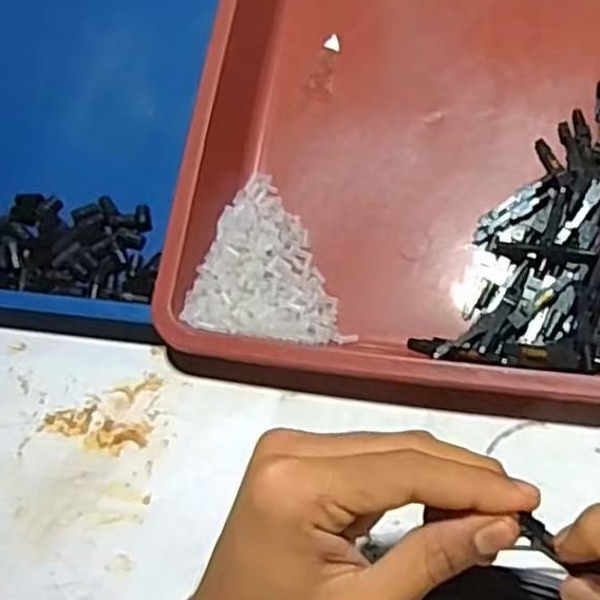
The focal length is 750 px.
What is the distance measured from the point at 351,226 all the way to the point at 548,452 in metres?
0.18

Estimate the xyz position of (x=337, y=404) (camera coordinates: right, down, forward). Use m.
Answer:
(0.023, 0.057, 0.421)

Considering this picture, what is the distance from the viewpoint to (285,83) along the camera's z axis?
0.50 meters

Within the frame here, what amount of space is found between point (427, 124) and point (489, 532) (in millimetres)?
297

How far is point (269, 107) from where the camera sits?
495 mm

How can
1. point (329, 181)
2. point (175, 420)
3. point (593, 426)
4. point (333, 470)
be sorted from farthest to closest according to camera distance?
point (329, 181), point (175, 420), point (593, 426), point (333, 470)

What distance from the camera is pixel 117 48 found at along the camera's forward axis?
1.808 ft

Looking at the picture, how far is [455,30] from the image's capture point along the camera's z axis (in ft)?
1.60

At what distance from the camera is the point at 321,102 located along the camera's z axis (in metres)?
0.49

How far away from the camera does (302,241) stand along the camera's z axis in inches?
18.50

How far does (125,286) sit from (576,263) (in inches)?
10.83

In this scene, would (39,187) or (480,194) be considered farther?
(39,187)

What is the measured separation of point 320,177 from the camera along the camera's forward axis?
480mm

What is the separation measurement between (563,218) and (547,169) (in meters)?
0.04

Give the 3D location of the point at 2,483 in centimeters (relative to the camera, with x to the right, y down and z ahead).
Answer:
(-15.4, 9.6, 42.5)

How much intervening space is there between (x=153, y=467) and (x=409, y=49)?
0.997 feet

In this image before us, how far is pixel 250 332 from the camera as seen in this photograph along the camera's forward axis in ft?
1.44

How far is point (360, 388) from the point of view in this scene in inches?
16.87

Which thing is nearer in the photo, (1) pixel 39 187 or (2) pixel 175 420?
(2) pixel 175 420

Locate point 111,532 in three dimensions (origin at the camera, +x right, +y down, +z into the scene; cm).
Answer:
(-9.2, 11.7, 39.6)

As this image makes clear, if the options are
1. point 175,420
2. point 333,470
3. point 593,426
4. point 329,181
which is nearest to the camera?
point 333,470

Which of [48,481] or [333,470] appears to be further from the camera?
[48,481]

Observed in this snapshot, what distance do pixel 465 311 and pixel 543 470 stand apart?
0.337 feet
